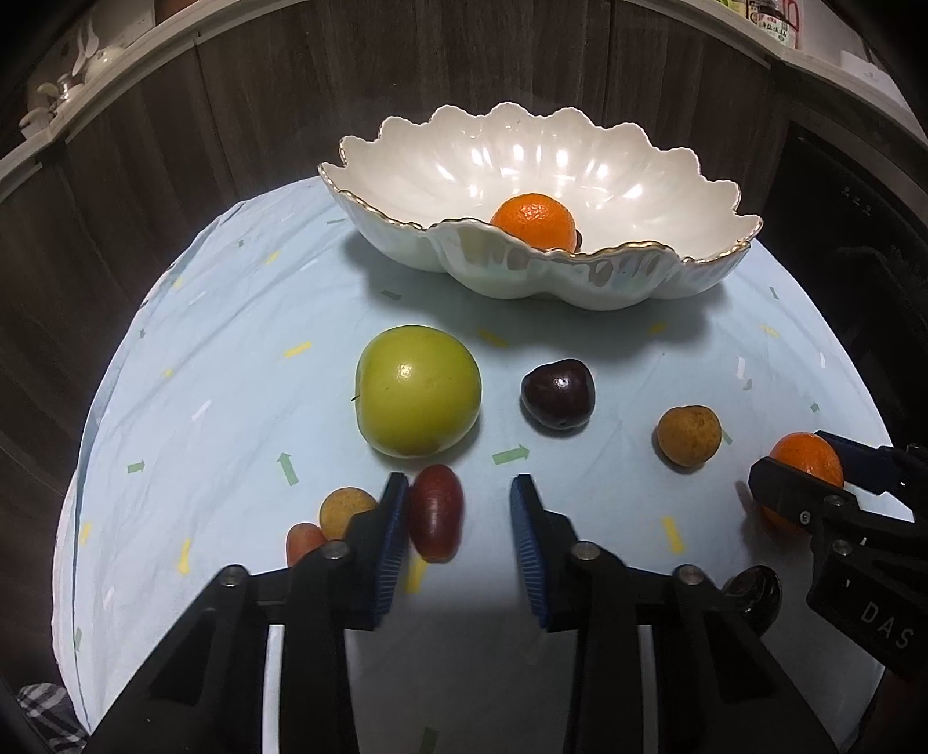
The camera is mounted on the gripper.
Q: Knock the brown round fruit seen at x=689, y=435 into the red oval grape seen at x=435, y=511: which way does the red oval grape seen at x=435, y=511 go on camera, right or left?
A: left
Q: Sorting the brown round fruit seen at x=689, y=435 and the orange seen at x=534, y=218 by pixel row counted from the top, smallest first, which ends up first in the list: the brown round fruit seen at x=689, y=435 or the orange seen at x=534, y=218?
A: the orange
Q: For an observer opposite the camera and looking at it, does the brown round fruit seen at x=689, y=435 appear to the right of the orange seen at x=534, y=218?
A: no
